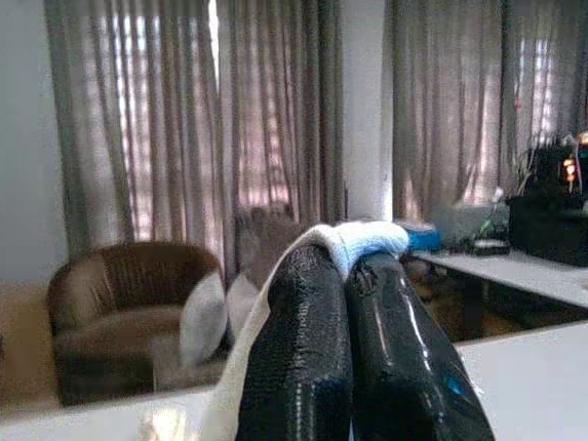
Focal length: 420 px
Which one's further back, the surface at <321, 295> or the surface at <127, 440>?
The surface at <127, 440>.
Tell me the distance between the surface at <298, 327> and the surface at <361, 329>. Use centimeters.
1.1 centimeters.
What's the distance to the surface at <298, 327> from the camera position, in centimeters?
6.4 centimeters.
